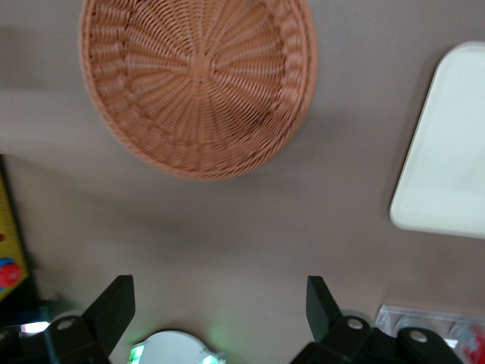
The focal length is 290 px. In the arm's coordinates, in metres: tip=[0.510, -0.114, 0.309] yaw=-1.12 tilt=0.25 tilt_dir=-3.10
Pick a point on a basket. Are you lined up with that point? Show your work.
Basket: pixel (197, 83)
Where the gripper would land: (253, 149)
Offset right in the image ≈ -0.079 m
Offset up in the image ≈ 0.086 m
Image right, in the arm's axes = (cos(yaw), sin(yaw)) = (cos(-1.12), sin(-1.12)) = (0.436, -0.900)
Image up, in the arm's axes = (-sin(yaw), cos(yaw)) = (0.900, 0.436)
Move = offset right · image right + offset up · image up = -0.079 · (0.436, -0.900) + 0.086 · (0.900, 0.436) = (0.043, 0.109) m
Target = tip + move = (0.510, -0.114) + (0.043, 0.109) = (0.553, -0.005) m
Distance to move = √(0.043² + 0.109²) = 0.117 m
Lined up (within 0.02 m)? 0.117 ≥ 0.02, so no
